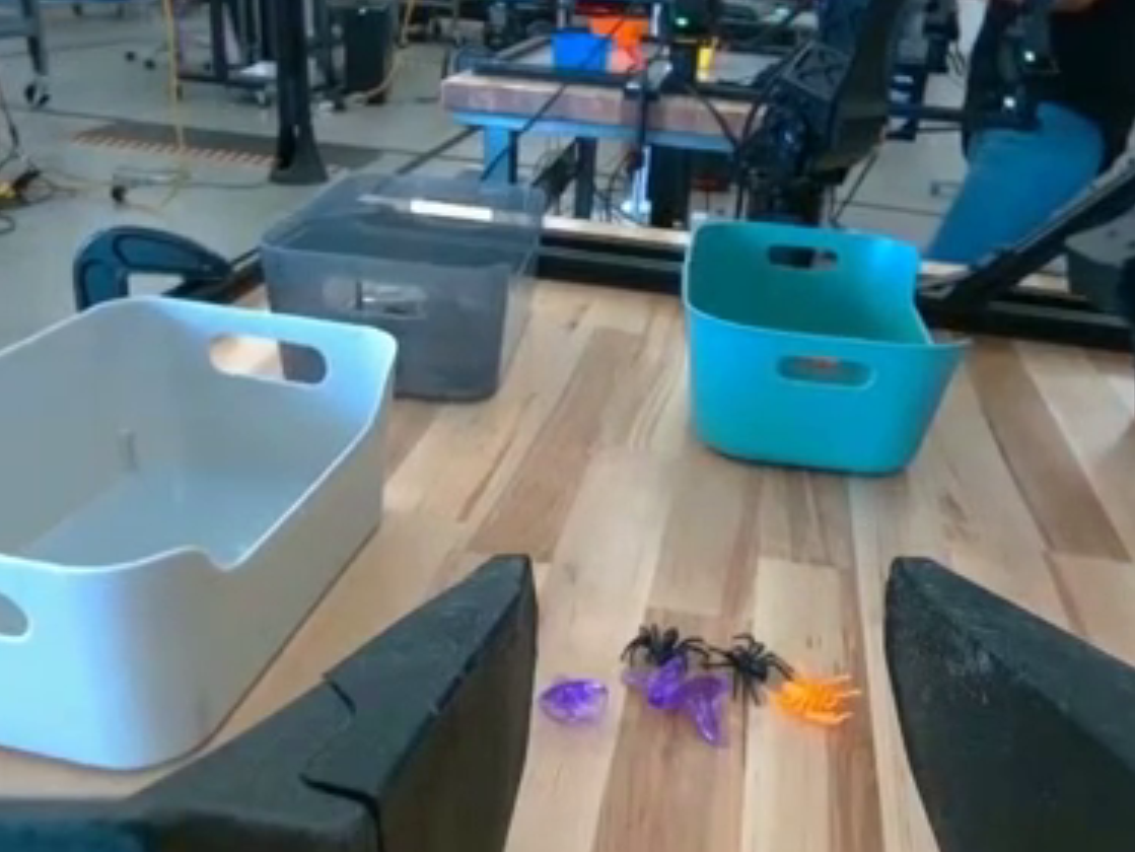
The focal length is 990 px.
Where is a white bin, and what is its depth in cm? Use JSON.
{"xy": [65, 537], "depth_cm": 40.5}
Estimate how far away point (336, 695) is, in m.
0.072
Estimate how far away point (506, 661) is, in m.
0.087
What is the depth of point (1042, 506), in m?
0.504
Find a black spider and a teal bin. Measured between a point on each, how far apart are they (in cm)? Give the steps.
Black spider: at (750, 658), depth ≈ 37.3 cm
Teal bin: at (823, 369), depth ≈ 51.1 cm
Difference across the image ≈ 13.1 cm
Depth difference = 51.1 - 37.3 = 13.8 cm
Total distance = √(difference across the image² + depth difference²) = √(13.1² + 13.8²) = 19.0 cm
